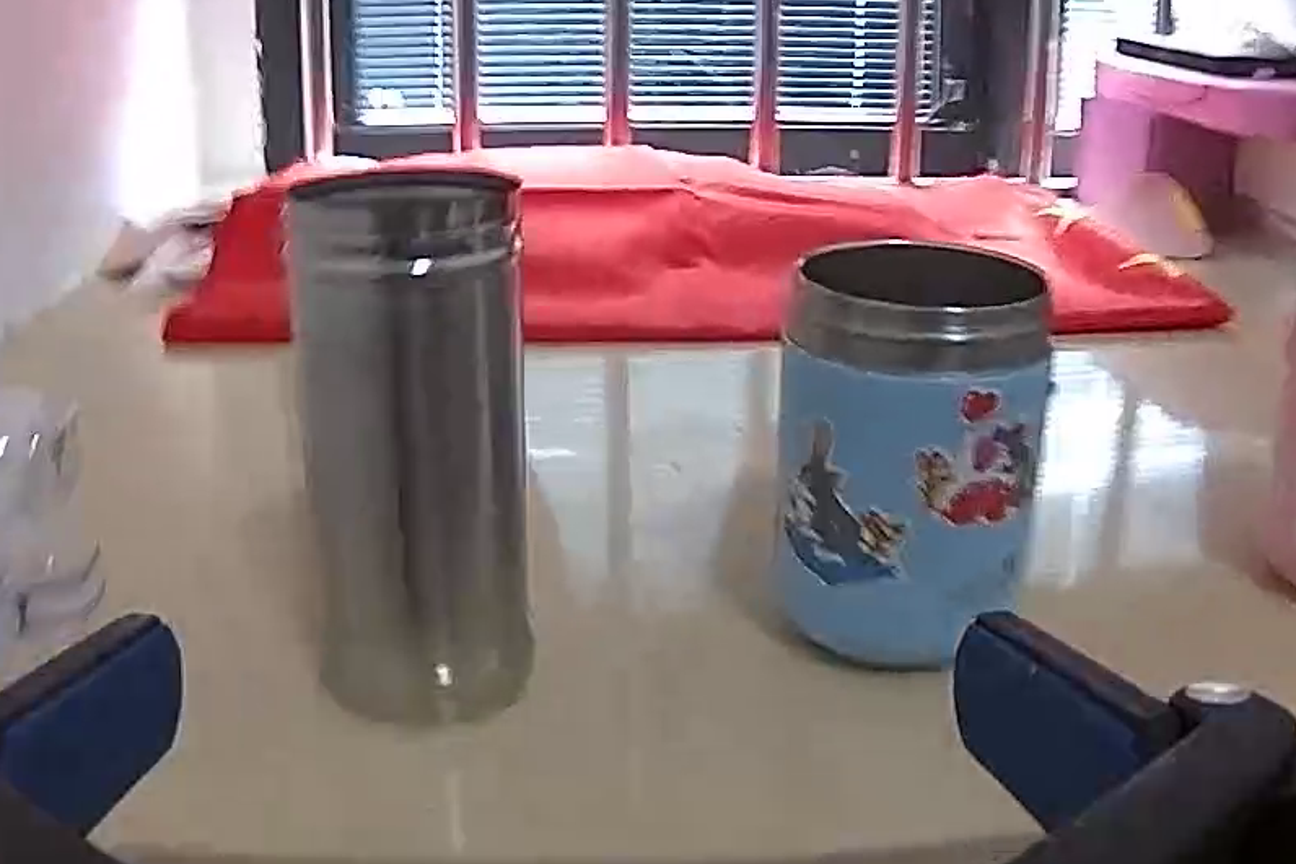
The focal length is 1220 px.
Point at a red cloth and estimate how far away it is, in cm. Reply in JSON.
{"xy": [692, 257], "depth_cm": 79.5}
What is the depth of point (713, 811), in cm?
29.9
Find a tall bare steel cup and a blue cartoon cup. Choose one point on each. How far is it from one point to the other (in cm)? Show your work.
Tall bare steel cup: pixel (411, 445), depth: about 31.6 cm
Blue cartoon cup: pixel (907, 458), depth: about 32.5 cm
Gap across the image: about 13.5 cm
Depth gap = 32.5 - 31.6 = 0.9 cm
Distance = sqrt(gap across the image^2 + depth gap^2) = sqrt(13.5^2 + 0.9^2) = 13.5 cm
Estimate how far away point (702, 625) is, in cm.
39.1
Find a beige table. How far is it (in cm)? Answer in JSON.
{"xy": [676, 802], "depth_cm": 30.2}
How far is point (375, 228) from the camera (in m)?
0.303
